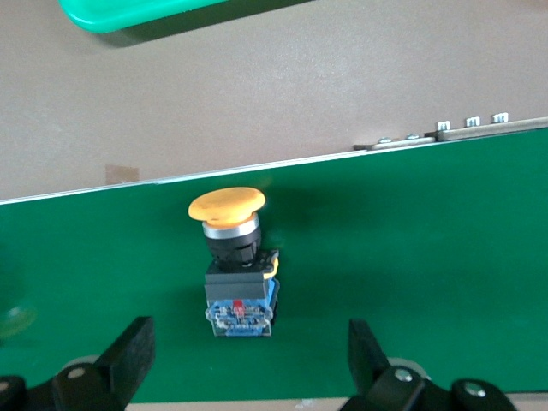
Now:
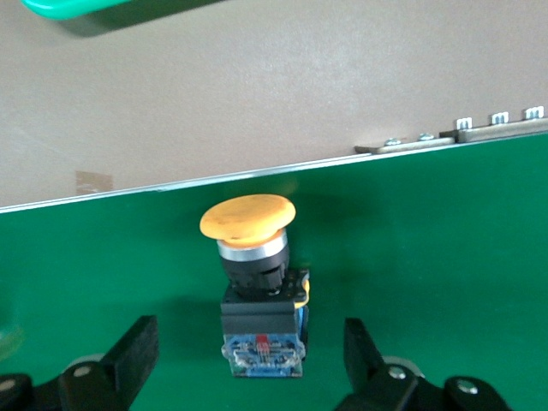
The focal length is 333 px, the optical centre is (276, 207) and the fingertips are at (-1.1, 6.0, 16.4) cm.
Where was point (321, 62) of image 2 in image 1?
[325, 72]
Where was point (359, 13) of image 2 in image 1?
[358, 30]
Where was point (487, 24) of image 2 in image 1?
[468, 41]
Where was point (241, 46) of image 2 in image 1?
[255, 57]
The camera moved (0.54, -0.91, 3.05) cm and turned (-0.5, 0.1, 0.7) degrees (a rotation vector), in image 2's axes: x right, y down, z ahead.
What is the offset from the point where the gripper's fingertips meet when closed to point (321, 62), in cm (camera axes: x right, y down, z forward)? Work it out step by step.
Same point in image 1: (325, 72)
Lens distortion: small
Without the rotation = (325, 72) rotated by (0.5, -0.1, -0.7) degrees = (323, 68)
Shift in y = 68 - 62 = 6 px, too small to triangulate
Depth by eye ≈ 20.4 cm
Right of the camera = (x - centre x) · depth / focal length = (321 - 276) · 20.4 / 333 = 2.8 cm
Down from the camera = (y - centre y) · depth / focal length = (62 - 207) · 20.4 / 333 = -8.9 cm
Offset = (right, down, depth) - fingertips = (2.8, -8.9, 20.4) - (-1.1, 6.0, 16.4) = (3.9, -14.9, 4.0) cm
Between the fingers? no
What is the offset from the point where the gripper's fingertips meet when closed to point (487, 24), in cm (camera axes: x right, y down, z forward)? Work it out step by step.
Same point in image 1: (468, 41)
Lens distortion: small
Without the rotation = (468, 41) rotated by (0.5, -0.1, -0.7) degrees = (466, 35)
Shift in x = 466 - 487 = -21 px
Pixels from centre = 466 - 276 = 190 px
Depth = (focal length · move right - pixels from centre · move ahead) / shift = (333 · 0.54 - 190 · 3.05) / (-21) = (179.82 - 579.5) / (-21) = -399.68 / (-21) = 19.0 cm
Right of the camera ≈ 12.2 cm
Down from the camera ≈ -10.6 cm
Offset = (right, down, depth) - fingertips = (12.2, -10.6, 19.0) - (-1.1, 6.0, 16.4) = (13.3, -16.6, 2.6) cm
Between the fingers? no
